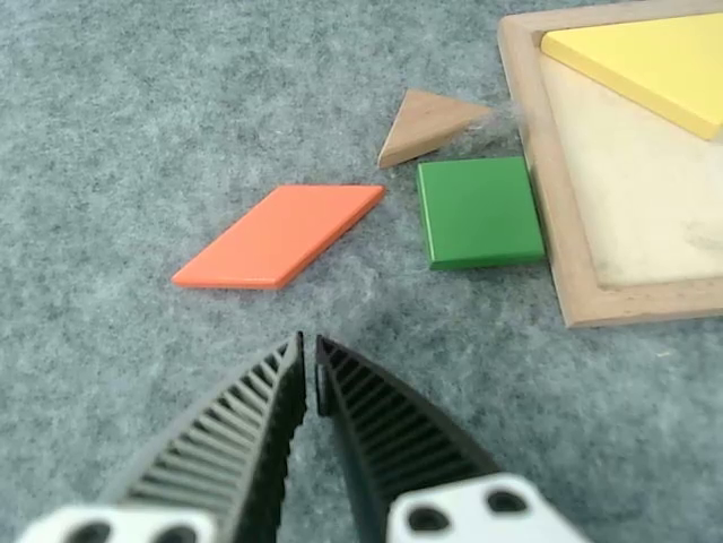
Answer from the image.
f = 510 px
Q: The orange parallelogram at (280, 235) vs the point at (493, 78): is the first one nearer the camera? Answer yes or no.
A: Yes.
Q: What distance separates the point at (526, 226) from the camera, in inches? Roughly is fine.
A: 6 in.
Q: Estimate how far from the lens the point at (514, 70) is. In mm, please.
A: 181 mm.
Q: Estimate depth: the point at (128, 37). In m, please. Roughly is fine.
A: 0.20 m.
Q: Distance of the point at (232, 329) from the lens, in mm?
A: 154 mm.
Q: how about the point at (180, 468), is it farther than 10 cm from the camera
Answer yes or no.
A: No.
